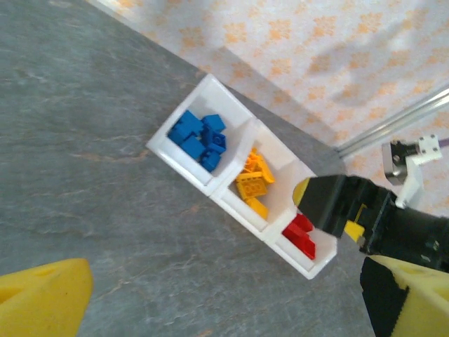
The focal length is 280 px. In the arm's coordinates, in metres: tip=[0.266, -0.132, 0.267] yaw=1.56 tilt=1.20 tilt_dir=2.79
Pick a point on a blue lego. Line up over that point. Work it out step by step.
Blue lego: at (214, 140)
Going straight down, the gripper lands at: (49, 331)
Gap right in the picture ≈ 0.151 m
Gap up in the picture ≈ 0.286 m
Picture right, in the arm's axes = (cos(yaw), sin(yaw)) = (cos(1.56), sin(1.56)) = (0.011, 1.000)
Picture up, in the arm's axes = (-sin(yaw), cos(yaw)) = (-1.000, 0.011)
Move = gap right · picture right + gap up · picture up = 0.151 · (0.011, 1.000) + 0.286 · (-1.000, 0.011) = (-0.284, 0.154) m
New position = tip + move = (0.266, -0.132) + (-0.284, 0.154) = (-0.018, 0.022) m
Length of the move = √((-0.284)² + 0.154²) = 0.323 m
Lined up before moving (within 0.02 m)? 0.323 ≥ 0.02, so no
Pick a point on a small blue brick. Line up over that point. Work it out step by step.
Small blue brick: at (212, 121)
Going straight down, the gripper lands at: (49, 331)
Gap right in the picture ≈ 0.151 m
Gap up in the picture ≈ 0.338 m
Picture right, in the arm's axes = (cos(yaw), sin(yaw)) = (cos(1.56), sin(1.56)) = (0.011, 1.000)
Picture up, in the arm's axes = (-sin(yaw), cos(yaw)) = (-1.000, 0.011)
Move = gap right · picture right + gap up · picture up = 0.151 · (0.011, 1.000) + 0.338 · (-1.000, 0.011) = (-0.336, 0.155) m
New position = tip + move = (0.266, -0.132) + (-0.336, 0.155) = (-0.070, 0.023) m
Length of the move = √((-0.336)² + 0.155²) = 0.370 m
Lined up before moving (within 0.02 m)? 0.370 ≥ 0.02, so no
